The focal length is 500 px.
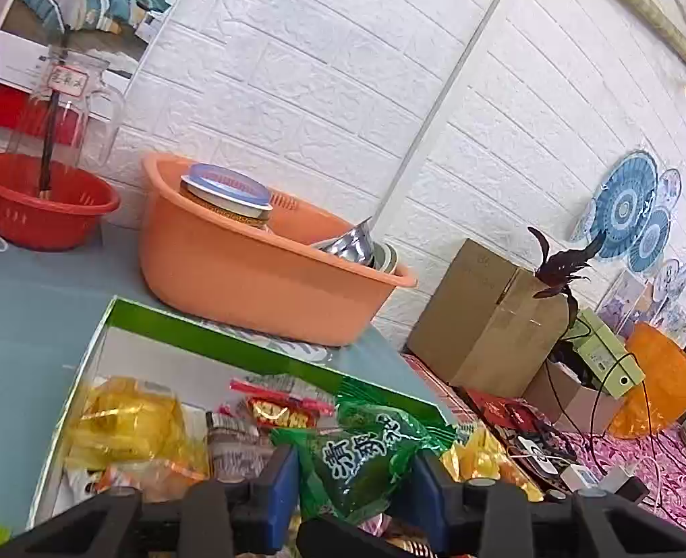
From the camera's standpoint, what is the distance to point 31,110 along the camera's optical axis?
45.7 centimetres

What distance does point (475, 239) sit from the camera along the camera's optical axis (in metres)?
0.937

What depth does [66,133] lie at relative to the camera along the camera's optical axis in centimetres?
49.6

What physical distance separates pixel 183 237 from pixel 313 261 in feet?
0.414

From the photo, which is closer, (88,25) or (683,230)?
(88,25)

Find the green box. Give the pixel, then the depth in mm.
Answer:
[270, 355], 352 mm

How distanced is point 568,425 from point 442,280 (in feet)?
1.350

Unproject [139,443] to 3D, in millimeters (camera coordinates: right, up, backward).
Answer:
(-103, -80, -229)

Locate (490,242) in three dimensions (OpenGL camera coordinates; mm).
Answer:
(288, 75, -959)

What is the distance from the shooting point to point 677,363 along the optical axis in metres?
1.116

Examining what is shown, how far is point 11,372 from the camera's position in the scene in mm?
286

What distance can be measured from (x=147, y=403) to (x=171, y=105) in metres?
0.467

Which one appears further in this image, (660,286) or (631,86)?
(660,286)

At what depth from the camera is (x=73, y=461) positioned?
214 millimetres

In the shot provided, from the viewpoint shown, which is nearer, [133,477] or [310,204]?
[133,477]

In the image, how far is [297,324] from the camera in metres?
0.529

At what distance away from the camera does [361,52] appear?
671 mm

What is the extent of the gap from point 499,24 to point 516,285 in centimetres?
45.0

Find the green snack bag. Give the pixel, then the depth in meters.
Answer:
[367,459], 0.131 meters
